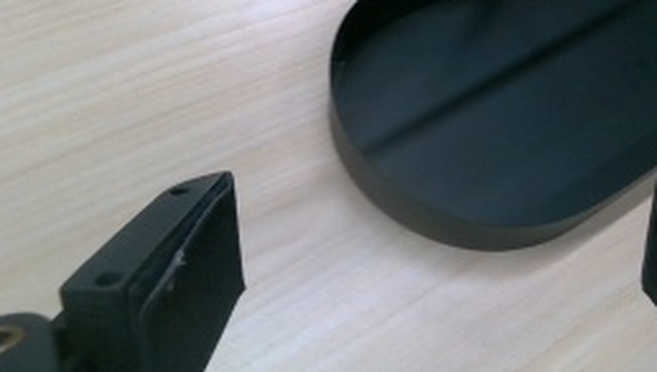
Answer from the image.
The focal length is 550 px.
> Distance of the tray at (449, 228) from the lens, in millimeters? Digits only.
227
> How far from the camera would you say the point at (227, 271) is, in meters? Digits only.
0.096
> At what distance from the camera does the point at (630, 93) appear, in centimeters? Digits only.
28.0
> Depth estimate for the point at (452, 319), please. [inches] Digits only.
9.0
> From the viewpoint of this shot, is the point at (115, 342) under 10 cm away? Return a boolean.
true
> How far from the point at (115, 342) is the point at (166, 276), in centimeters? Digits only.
1.0
